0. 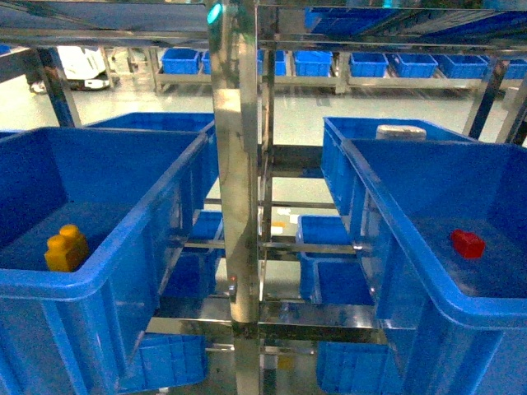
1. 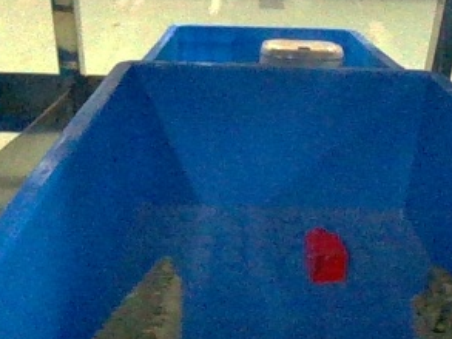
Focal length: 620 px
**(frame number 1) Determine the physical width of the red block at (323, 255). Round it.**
Roughly 4cm

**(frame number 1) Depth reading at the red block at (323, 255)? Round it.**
Roughly 58cm

